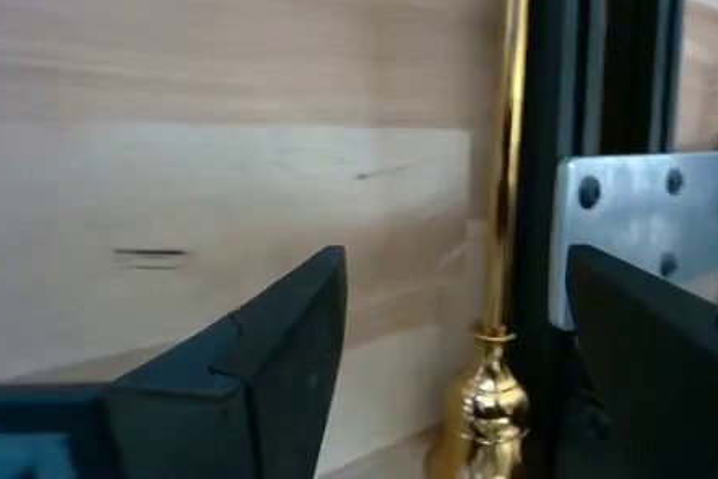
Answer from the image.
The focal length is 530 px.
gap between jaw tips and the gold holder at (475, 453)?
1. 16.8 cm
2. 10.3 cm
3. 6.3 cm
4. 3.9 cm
3

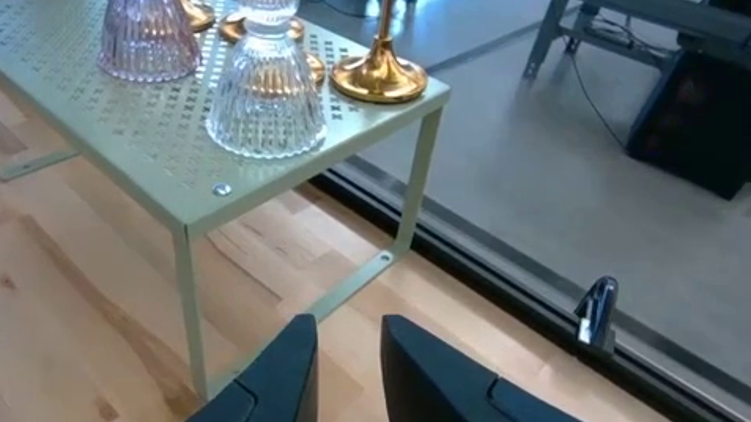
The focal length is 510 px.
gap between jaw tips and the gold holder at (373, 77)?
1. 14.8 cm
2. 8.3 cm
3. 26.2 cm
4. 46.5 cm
3

